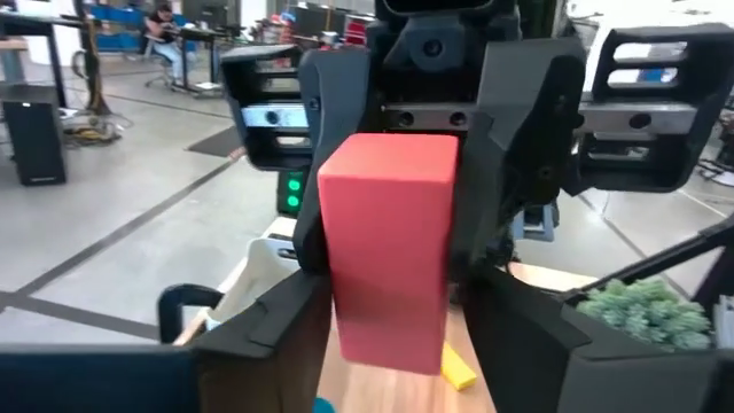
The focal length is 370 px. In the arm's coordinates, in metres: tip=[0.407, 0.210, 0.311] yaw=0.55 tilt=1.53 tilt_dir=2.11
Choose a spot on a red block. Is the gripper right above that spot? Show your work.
Red block: at (384, 246)
Going straight down, the gripper lands at: (403, 274)
Offset right in the image ≈ -0.008 m
Offset up in the image ≈ -0.014 m, ignoring height (the point only appears above the landing spot because of the viewpoint)
Image right, in the arm's axes = (cos(yaw), sin(yaw)) = (cos(0.55), sin(0.55)) = (0.853, 0.523)
Image up, in the arm's axes = (-sin(yaw), cos(yaw)) = (-0.523, 0.853)
Move = offset right · image right + offset up · image up = -0.008 · (0.853, 0.523) + (-0.014) · (-0.523, 0.853) = (0.000, -0.016) m
Target = tip + move = (0.407, 0.210) + (0.000, -0.016) = (0.407, 0.194) m
Distance to move = √(0.000² + (-0.016)²) = 0.016 m
Lined up (within 0.02 m)? 0.016 < 0.02, so yes
